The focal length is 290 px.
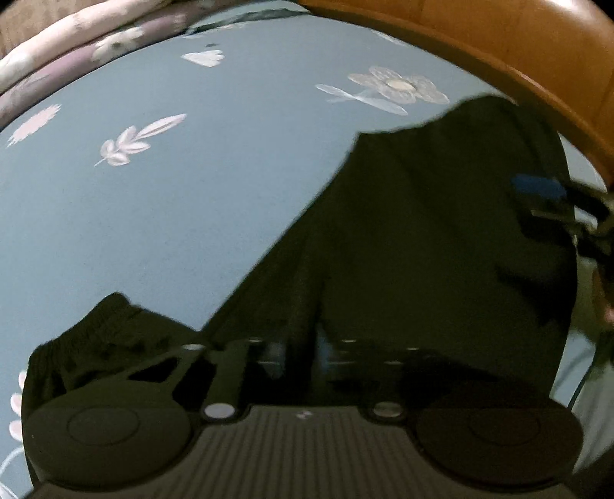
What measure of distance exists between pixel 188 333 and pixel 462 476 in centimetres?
14.4

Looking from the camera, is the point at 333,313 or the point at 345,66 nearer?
the point at 333,313

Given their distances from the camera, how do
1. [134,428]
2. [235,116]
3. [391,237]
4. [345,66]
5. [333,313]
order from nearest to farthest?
[134,428] → [333,313] → [391,237] → [235,116] → [345,66]

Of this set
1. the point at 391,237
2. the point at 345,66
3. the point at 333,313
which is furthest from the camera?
the point at 345,66

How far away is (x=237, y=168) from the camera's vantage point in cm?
24.5

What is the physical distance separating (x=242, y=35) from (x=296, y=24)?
0.191 metres

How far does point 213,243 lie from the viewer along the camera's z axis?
7.90 inches

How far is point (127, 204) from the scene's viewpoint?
21.9cm

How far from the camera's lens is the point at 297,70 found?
0.386 metres

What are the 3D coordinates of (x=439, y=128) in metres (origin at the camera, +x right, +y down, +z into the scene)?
(0.153, -0.149, 0.277)

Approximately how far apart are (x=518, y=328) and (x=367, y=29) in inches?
32.82

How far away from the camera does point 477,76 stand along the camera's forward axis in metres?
0.480

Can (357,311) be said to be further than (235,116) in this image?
No

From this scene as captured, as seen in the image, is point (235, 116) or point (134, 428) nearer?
point (134, 428)

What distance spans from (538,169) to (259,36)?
0.627 m

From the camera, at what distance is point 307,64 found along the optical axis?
405mm

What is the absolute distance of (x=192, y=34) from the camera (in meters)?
0.563

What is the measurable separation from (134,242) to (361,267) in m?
0.172

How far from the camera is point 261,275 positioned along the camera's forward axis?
0.164 metres

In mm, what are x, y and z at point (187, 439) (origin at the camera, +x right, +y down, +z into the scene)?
(-26, 40, 50)

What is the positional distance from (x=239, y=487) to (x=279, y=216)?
19.2cm

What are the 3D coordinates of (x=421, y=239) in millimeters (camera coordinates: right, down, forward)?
(81, -14, 189)

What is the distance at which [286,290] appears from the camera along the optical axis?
0.159 metres
